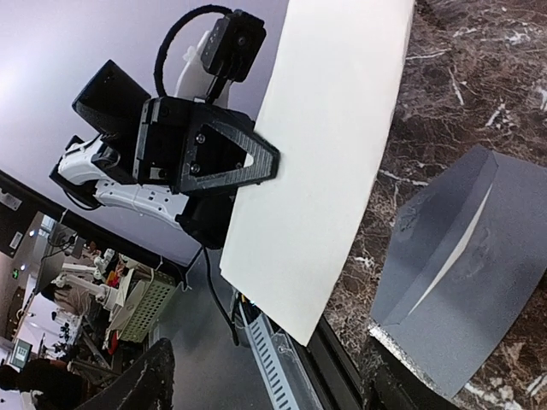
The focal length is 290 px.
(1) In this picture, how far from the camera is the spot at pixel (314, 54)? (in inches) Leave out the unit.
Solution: 5.5
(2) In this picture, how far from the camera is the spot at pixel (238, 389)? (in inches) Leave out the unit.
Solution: 15.0
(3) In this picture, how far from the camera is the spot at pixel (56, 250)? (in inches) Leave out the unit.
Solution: 30.9
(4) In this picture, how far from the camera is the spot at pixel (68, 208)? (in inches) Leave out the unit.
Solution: 24.0
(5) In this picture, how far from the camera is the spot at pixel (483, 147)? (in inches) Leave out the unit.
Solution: 9.9
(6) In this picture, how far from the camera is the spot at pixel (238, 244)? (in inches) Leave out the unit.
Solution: 7.4
